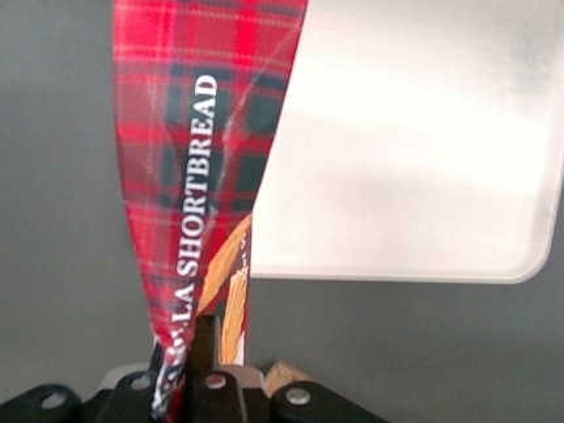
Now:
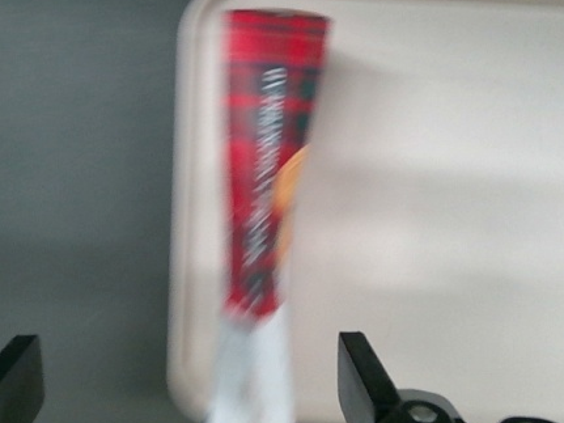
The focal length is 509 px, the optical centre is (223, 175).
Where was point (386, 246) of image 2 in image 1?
[285, 149]
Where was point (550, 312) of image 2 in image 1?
[399, 195]
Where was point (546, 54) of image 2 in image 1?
[391, 13]
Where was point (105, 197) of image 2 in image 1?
[84, 114]
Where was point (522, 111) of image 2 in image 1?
[377, 53]
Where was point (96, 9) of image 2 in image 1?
out of view
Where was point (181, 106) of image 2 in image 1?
hidden
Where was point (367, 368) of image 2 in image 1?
on the gripper
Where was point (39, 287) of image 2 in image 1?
[36, 182]
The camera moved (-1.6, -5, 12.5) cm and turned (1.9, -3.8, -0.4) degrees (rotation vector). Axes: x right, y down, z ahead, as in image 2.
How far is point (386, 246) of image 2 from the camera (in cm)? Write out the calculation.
Match in image 1: (285, 149)
Lens distortion: small
With the camera's turn undone = (285, 149) rotated by (-1.9, 3.8, 0.4) degrees = (320, 166)
Disparity in y = 166 - 246 = -80 px
Pixels from centre = 166 - 175 = -9 px
Depth = (focal length * move down - pixels from centre * move ahead) / disparity = (509 * (-5) - (-9) * 12.5) / (-80) = (-2545 - (-112.5)) / (-80) = -2432.5 / (-80) = 30.4 cm
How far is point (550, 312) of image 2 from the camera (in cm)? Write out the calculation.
Match in image 1: (399, 195)
Lens distortion: small
With the camera's turn undone = (399, 195) rotated by (-1.9, 3.8, 0.4) degrees = (438, 214)
Disparity in x = 438 - 550 = -112 px
Pixels from centre = 438 - 223 = 215 px
Depth = (focal length * move right - pixels from centre * move ahead) / disparity = (509 * (-1.6) - 215 * 12.5) / (-112) = (-814.4 - 2687.5) / (-112) = -3501.9 / (-112) = 31.3 cm
